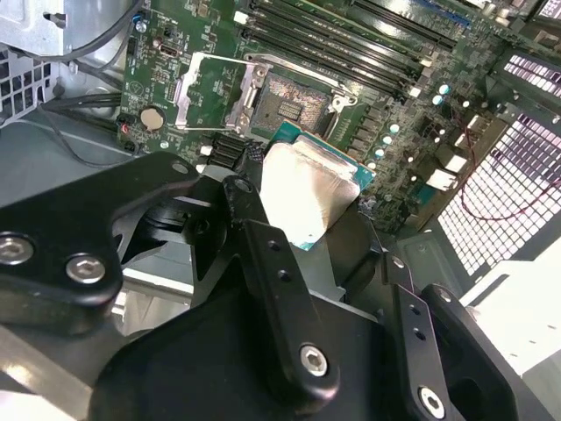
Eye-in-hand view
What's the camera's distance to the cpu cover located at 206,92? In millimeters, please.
~301 mm
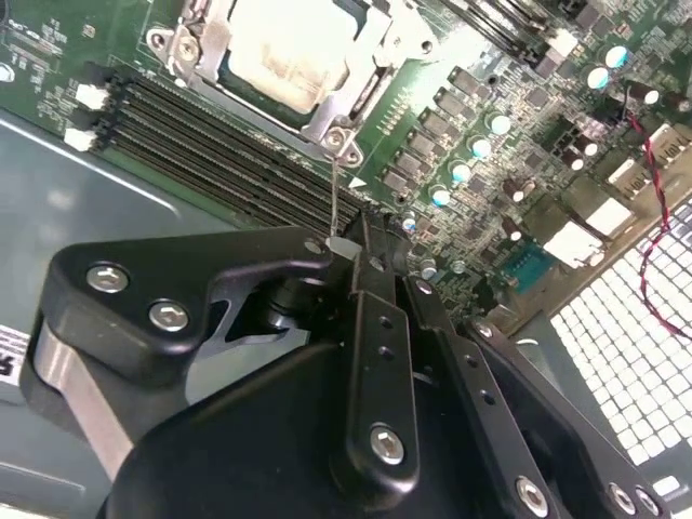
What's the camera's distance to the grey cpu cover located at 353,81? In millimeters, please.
~176 mm
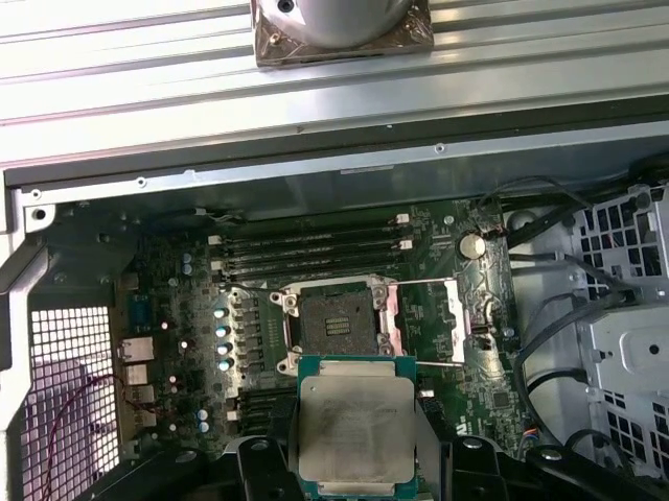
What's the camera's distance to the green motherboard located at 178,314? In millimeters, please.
~333 mm
